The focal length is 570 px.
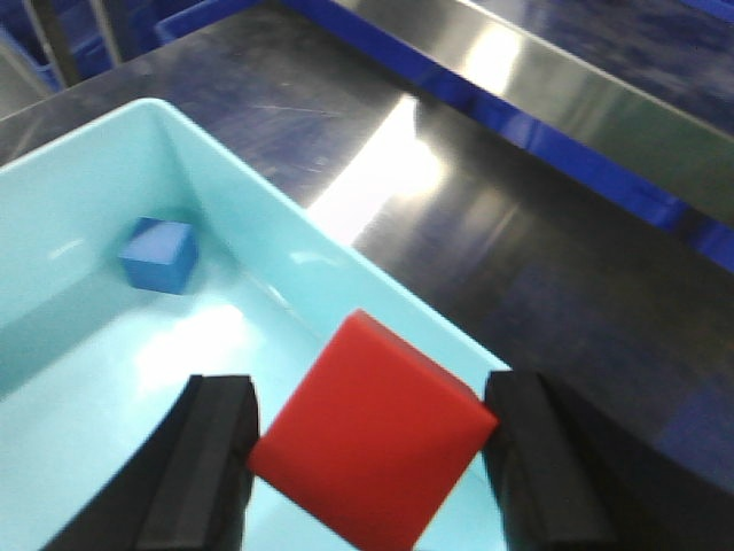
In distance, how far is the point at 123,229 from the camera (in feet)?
1.232

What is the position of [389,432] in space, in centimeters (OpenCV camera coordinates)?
(0.4, 3.4, 10.9)

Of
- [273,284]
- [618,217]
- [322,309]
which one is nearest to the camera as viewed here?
[322,309]

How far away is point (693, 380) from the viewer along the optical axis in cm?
37.1

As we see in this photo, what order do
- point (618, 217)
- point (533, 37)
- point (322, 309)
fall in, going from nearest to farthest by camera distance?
point (322, 309)
point (533, 37)
point (618, 217)

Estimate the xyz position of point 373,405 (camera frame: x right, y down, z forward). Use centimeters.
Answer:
(0.1, 2.9, 10.9)

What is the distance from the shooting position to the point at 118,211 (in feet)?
1.193

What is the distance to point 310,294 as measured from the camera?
0.345 metres

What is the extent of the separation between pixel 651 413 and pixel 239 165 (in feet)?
0.963

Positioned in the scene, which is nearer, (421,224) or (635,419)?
(635,419)

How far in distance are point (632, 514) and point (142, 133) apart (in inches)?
13.39

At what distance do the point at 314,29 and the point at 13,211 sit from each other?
1.268 feet

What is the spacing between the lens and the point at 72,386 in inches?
13.27

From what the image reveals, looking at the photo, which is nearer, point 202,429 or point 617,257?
point 202,429

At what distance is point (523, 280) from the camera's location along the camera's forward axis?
41.3 cm

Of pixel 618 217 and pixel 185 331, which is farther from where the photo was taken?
pixel 618 217

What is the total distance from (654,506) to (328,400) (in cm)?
5.9

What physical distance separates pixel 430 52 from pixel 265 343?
27.7cm

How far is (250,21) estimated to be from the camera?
60.3 cm

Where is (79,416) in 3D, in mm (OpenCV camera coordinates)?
(-164, 92, 327)

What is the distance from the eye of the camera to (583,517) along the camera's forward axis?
0.075 meters

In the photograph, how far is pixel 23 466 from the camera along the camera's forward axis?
30.8cm
